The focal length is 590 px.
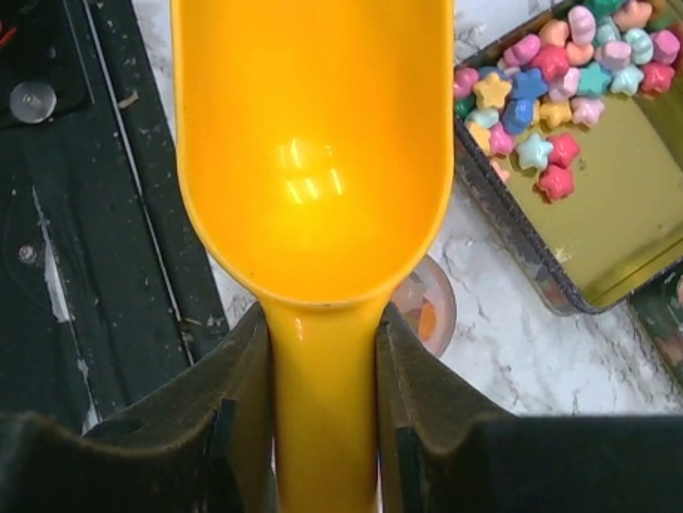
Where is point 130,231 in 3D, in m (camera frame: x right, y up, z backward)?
(-0.137, 0.017, -0.382)

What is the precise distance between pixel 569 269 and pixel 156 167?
0.282 m

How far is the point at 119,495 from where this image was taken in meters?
0.049

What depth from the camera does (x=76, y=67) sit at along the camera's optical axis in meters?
0.392

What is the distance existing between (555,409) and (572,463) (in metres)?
0.372

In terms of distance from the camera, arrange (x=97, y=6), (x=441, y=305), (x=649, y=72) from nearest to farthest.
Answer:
1. (x=441, y=305)
2. (x=649, y=72)
3. (x=97, y=6)

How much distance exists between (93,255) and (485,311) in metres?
0.257

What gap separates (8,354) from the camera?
0.365 m

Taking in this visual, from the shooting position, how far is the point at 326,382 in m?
0.117

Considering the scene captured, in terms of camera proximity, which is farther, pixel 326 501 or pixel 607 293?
pixel 607 293

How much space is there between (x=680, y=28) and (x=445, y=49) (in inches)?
13.11

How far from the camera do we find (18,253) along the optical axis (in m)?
0.372

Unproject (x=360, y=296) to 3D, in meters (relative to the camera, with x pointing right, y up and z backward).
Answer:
(0.004, -0.008, -0.116)

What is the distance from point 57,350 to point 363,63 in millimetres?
311

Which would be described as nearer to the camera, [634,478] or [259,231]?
[634,478]

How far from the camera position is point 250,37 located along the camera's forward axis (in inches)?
5.21

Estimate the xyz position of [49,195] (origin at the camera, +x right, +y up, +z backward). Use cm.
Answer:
(-19.0, 4.0, -38.1)

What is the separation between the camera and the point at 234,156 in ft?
0.432

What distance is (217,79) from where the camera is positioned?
128 millimetres

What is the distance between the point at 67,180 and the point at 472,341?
0.933 feet

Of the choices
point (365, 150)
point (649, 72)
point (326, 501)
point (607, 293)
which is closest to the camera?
point (326, 501)

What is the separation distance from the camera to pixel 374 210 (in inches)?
5.22

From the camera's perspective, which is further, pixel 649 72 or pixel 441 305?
pixel 649 72
